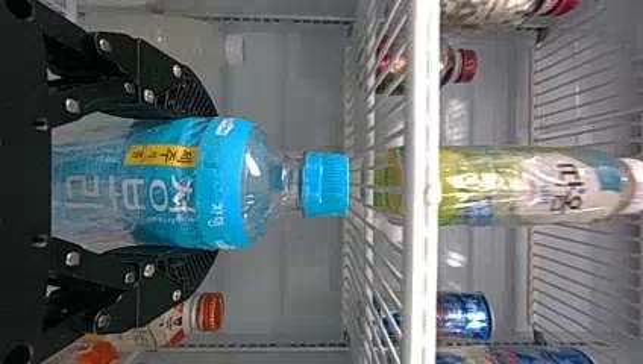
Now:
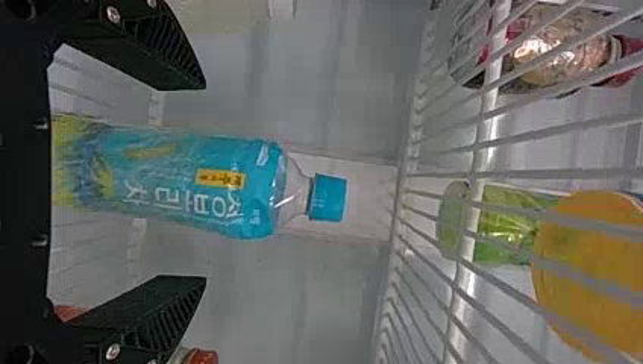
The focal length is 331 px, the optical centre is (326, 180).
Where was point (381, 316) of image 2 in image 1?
[342, 268]
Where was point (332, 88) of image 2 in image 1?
[283, 103]
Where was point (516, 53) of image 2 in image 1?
[392, 70]
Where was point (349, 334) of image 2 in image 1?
[322, 288]
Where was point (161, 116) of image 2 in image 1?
hidden
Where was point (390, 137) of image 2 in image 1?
[332, 134]
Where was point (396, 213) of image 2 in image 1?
hidden
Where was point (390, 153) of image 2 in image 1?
[335, 148]
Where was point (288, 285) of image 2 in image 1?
[270, 257]
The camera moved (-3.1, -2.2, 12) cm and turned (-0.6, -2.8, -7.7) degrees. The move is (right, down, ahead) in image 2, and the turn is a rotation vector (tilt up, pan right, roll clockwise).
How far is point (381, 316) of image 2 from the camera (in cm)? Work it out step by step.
In image 1: (342, 268)
Lens distortion: small
With the camera's turn undone = (342, 268) rotated by (0.6, 2.8, 7.7) degrees = (346, 267)
Disparity in y = 267 - 316 = -49 px
Pixels from centre = 267 - 180 = 87 px
Depth = (focal length * move down - pixels from centre * move ahead) / disparity = (331 * (-2.2) - 87 * 12) / (-49) = (-728.2 - 1044) / (-49) = -1772.2 / (-49) = 36.2 cm
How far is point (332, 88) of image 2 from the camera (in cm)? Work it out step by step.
In image 1: (283, 103)
Lens distortion: small
With the camera's turn undone = (283, 103) rotated by (0.6, 2.8, 7.7) degrees = (310, 96)
Disparity in x = 310 - 332 = -22 px
Pixels from centre = 310 - 326 = -16 px
Depth = (focal length * move right - pixels from centre * move ahead) / disparity = (331 * (-3.1) - (-16) * 12) / (-22) = (-1026.1 - (-192)) / (-22) = -834.1 / (-22) = 37.9 cm
